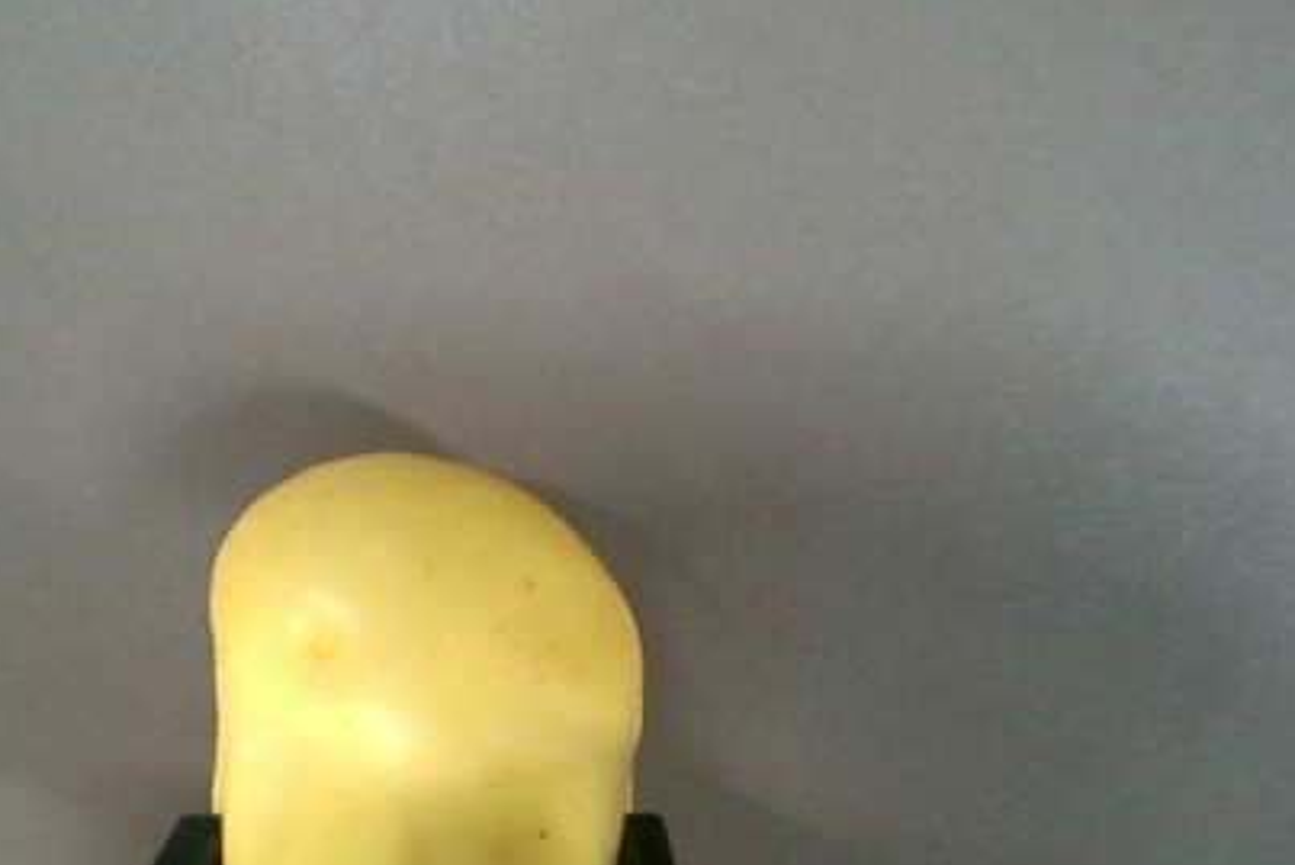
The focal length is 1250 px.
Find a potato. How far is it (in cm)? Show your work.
Location: (428, 644)
Opposite edges: (223, 828), (618, 828)
Apparent size = 618 - 223 = 395 px
True size ≈ 4.6 cm
Distance from the camera = focal length · true size / apparent size = 1250 · 4.6 / 395 = 14.6 cm
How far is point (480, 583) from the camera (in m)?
0.140
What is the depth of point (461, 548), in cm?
14.2
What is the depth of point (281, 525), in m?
0.144
